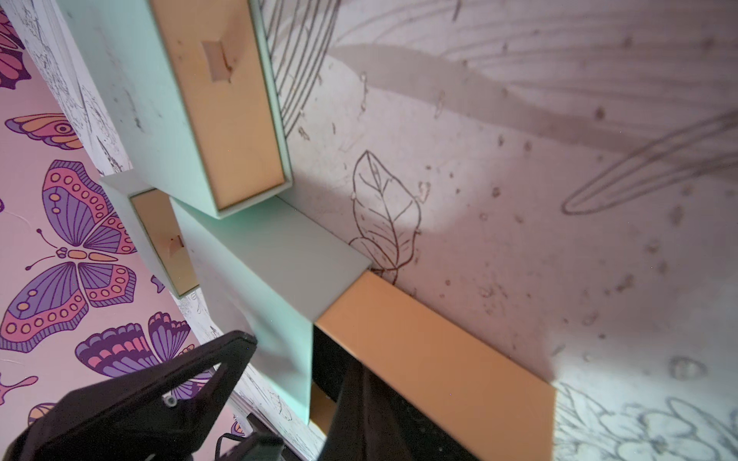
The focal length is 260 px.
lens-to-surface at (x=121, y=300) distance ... 511 mm
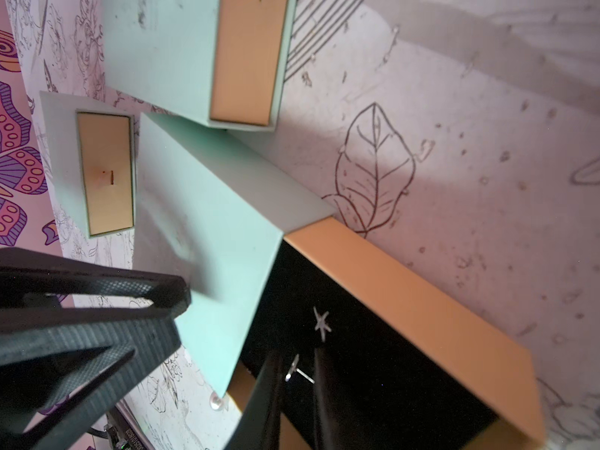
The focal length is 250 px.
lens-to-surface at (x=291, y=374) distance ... 108 mm
